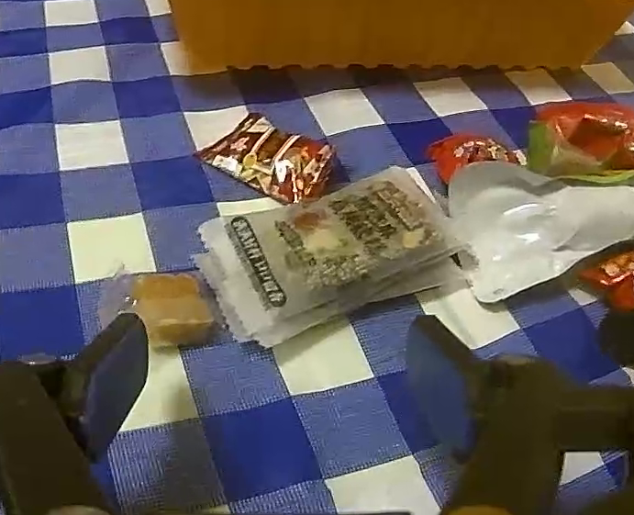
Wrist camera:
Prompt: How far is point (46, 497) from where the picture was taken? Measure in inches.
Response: approx. 3 inches

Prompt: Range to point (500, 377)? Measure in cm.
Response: approx. 10 centimetres

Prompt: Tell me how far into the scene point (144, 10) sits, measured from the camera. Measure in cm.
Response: approx. 33 centimetres

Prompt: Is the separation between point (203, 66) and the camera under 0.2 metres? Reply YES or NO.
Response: NO

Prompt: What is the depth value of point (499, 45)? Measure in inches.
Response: approx. 12 inches

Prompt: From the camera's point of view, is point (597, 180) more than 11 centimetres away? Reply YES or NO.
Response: YES

